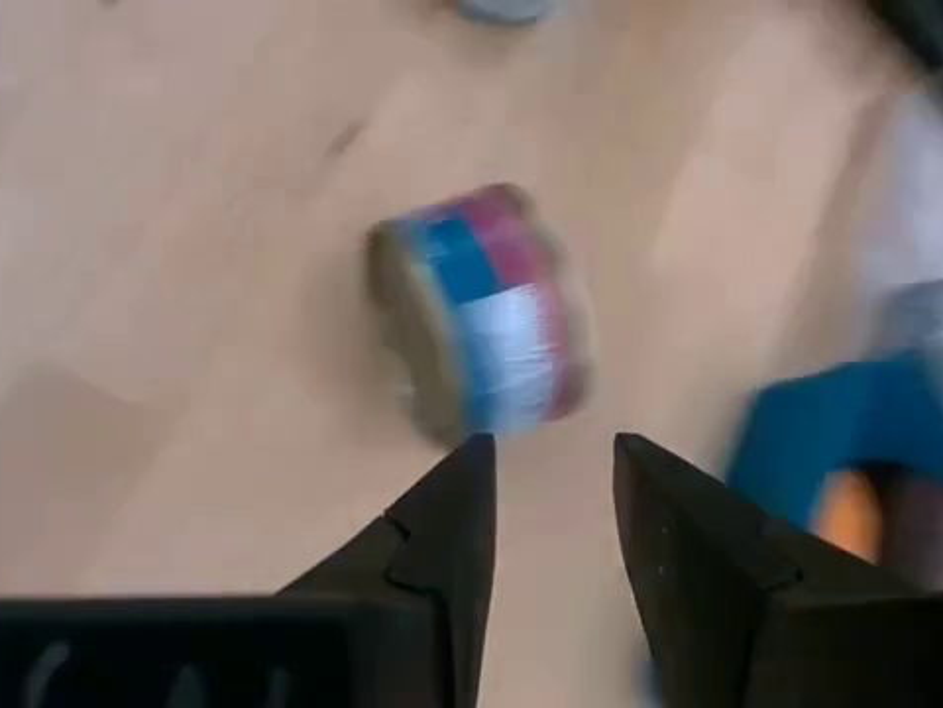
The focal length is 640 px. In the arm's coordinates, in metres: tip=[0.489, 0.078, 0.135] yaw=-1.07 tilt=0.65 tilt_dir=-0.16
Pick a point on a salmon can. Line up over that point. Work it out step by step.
Salmon can: pixel (480, 311)
Going straight down, the gripper lands at: (367, 449)
Error right in the image ≈ 0.015 m
Error up in the image ≈ 0.041 m
Image right, in the arm's axes = (cos(yaw), sin(yaw)) = (cos(-1.07), sin(-1.07)) = (0.480, -0.877)
Image up, in the arm's axes = (-sin(yaw), cos(yaw)) = (0.877, 0.480)
Move = error right × image right + error up × image up = 0.015 × (0.480, -0.877) + 0.041 × (0.877, 0.480) = (0.043, 0.007) m
Target = tip + move = (0.489, 0.078) + (0.043, 0.007) = (0.532, 0.085) m
Length of the move = √(0.043² + 0.007²) = 0.044 m
Already lined up (within 0.02 m)? 0.044 ≥ 0.02, so no
